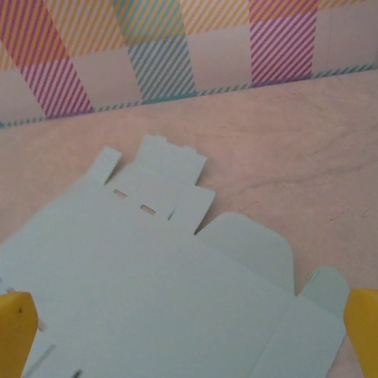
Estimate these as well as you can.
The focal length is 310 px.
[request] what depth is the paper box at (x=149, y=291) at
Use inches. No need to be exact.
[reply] roughly 11 inches
